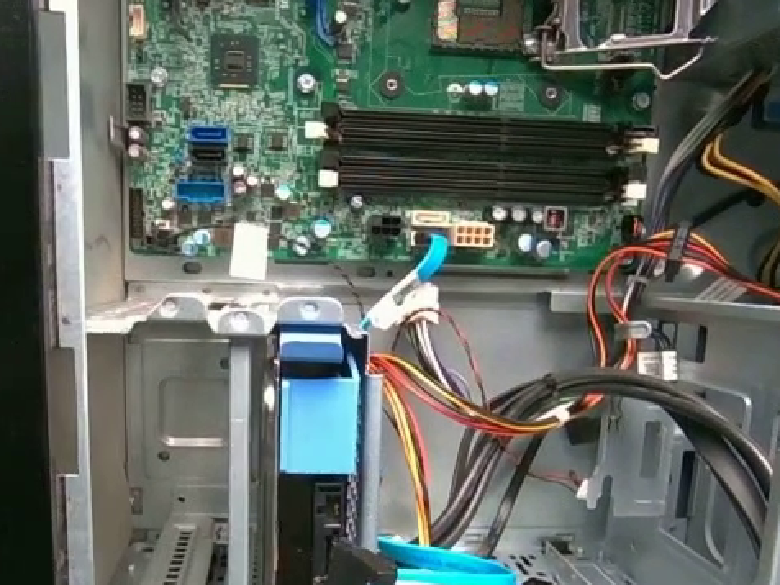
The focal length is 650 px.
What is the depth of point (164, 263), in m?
0.307
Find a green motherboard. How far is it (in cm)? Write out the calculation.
Location: (348, 113)
Endpoints: (126, 120), (648, 120)
Size in pixels = 648 − 126 = 522 px
Physical size ≈ 24.1 cm
Distance = focal length × physical size ÷ size in pixels = 650 × 24.1 ÷ 522 = 30.0 cm
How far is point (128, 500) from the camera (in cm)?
32.2
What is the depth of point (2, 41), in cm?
13.8
